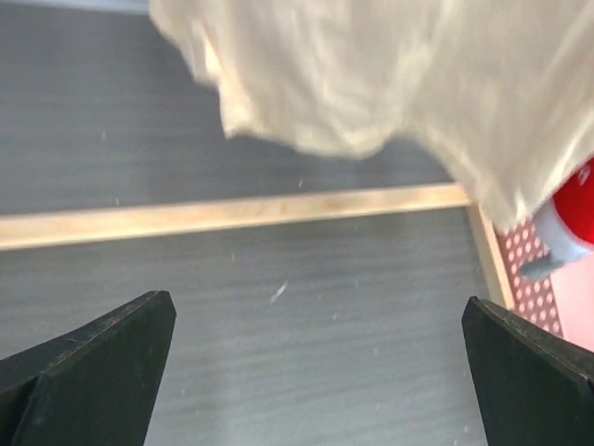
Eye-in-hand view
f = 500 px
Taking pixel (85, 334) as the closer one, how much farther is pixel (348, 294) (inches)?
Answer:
16.0
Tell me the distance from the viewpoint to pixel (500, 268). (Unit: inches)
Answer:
21.6
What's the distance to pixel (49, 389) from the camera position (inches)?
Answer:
3.3
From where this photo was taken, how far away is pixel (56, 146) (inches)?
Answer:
19.5
